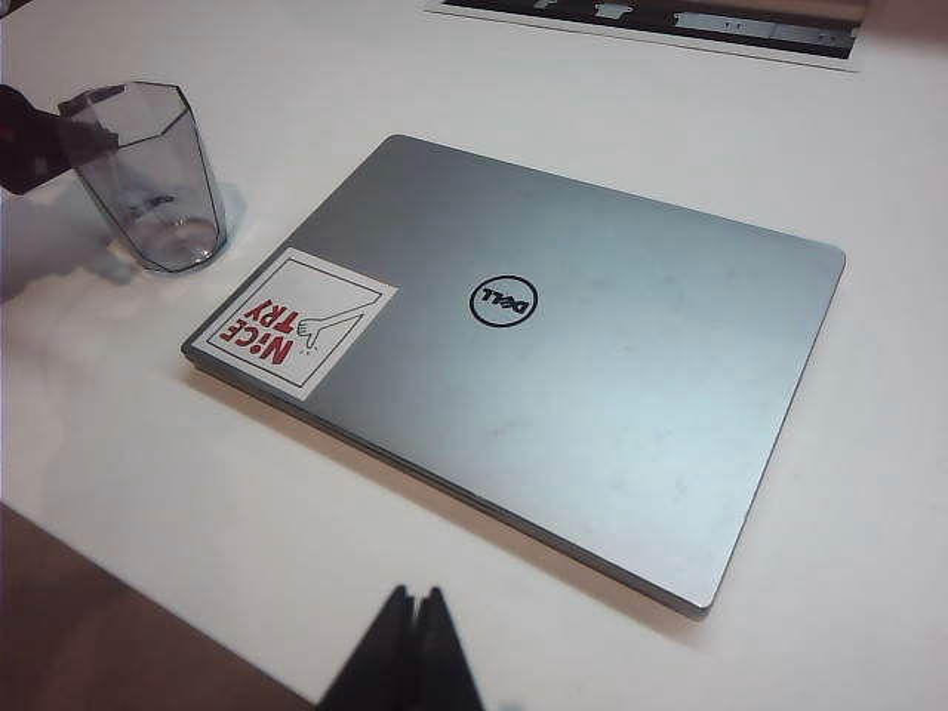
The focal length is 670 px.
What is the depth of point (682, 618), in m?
0.296
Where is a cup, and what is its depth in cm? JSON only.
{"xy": [142, 169], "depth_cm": 40.7}
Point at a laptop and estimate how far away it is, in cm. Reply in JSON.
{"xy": [573, 354], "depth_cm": 36.5}
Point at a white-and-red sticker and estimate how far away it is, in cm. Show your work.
Pixel: (288, 329)
Edge pixels: (248, 373), (339, 266)
Apparent size = √((339 − 248)² + (373 − 266)²) = 140 px
Actual size ≈ 9.0 cm
Distance = focal length × actual size / apparent size = 670 × 9.0 / 140 = 43.1 cm
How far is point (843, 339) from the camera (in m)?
0.371
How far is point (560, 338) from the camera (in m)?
0.373
